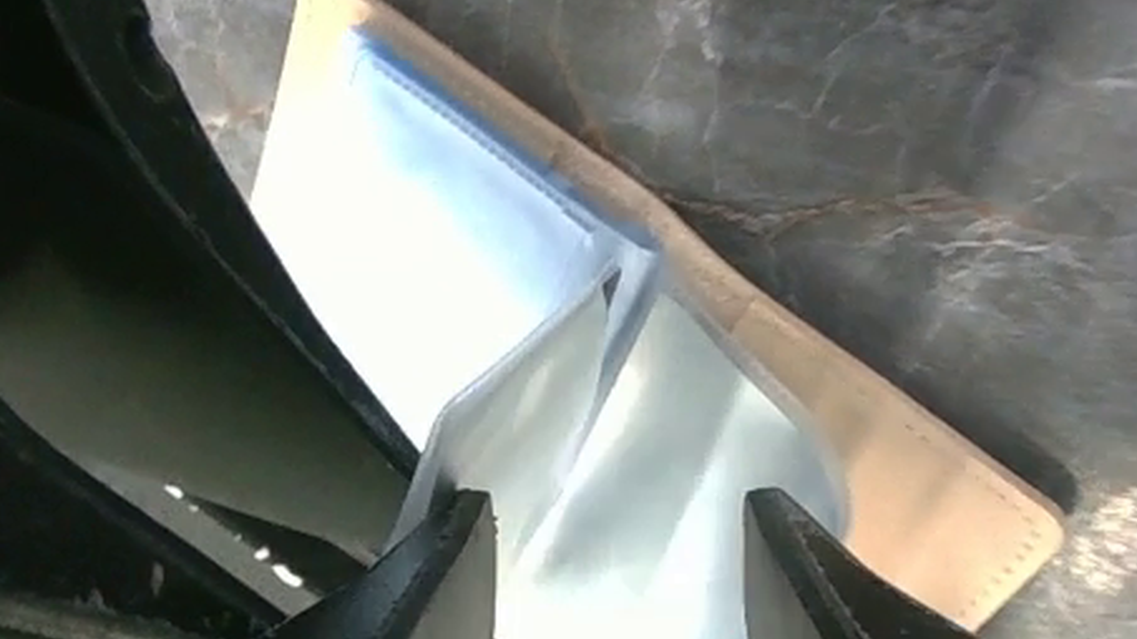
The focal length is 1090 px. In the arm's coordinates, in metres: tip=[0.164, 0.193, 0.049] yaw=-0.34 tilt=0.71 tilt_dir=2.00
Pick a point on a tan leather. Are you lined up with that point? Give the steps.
Tan leather: at (957, 532)
Where the gripper would land if lowered vertically: (738, 414)
Offset right in the image: about 0.036 m
Offset up in the image: about -0.013 m
Image right, in the arm's axes = (cos(yaw), sin(yaw)) = (cos(-0.34), sin(-0.34)) = (0.943, -0.333)
Image up, in the arm's axes = (-sin(yaw), cos(yaw)) = (0.333, 0.943)
Move = offset right * image right + offset up * image up = 0.036 * (0.943, -0.333) + (-0.013) * (0.333, 0.943) = (0.030, -0.024) m
Target = tip + move = (0.164, 0.193) + (0.030, -0.024) = (0.194, 0.169) m
Length of the move = sqrt(0.030^2 + (-0.024)^2) = 0.038 m
Lined up (within 0.02 m)? 0.038 >= 0.02, so no
